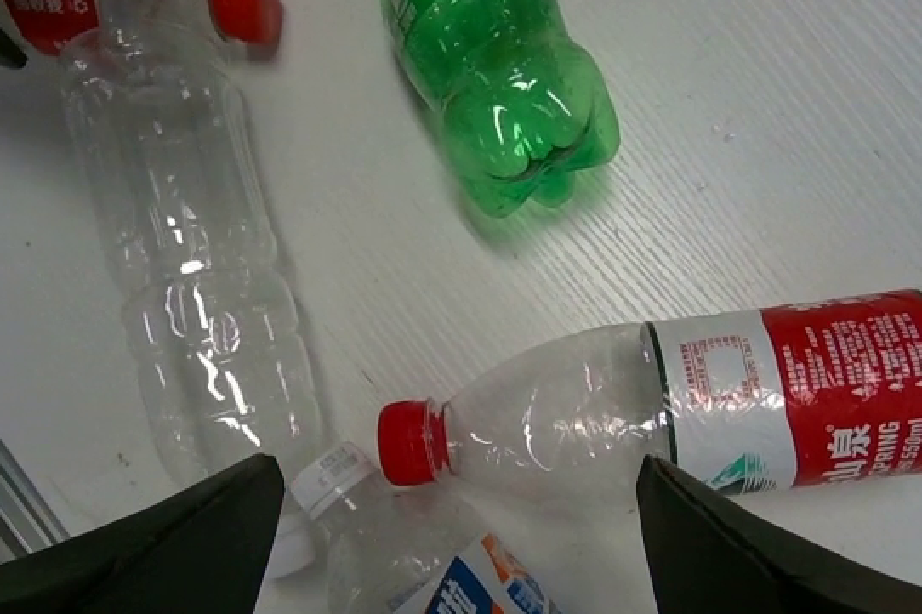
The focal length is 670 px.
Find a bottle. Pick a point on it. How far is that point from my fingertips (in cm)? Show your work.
Where the fingertips would meet: pixel (458, 474), depth ≈ 14.9 cm
Bottle: pixel (517, 99), depth ≈ 22.1 cm
Ahead = object depth - fingertip depth = 22.1 - 14.9 = 7.2 cm
Right of the fingertips ≈ 1.7 cm
Down from the fingertips ≈ -11.6 cm
Distance = √(ahead² + right² + down²) = √(7.2² + 1.7² + (-11.6)²) = 13.8 cm
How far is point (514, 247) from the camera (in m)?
0.278
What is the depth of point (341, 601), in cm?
22.7
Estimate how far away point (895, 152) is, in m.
0.260
